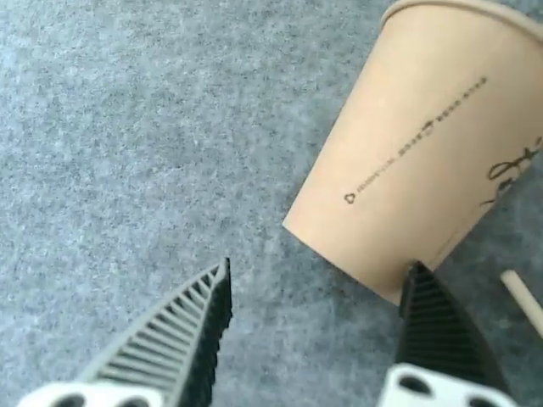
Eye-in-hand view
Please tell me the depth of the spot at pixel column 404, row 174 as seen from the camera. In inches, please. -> 4.7
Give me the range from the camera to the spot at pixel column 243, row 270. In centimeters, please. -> 17.5
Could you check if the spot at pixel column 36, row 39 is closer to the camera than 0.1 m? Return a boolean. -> False
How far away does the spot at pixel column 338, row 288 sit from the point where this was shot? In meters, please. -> 0.165
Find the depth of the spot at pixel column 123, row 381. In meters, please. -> 0.079
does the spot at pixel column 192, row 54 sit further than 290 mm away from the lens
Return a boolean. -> False
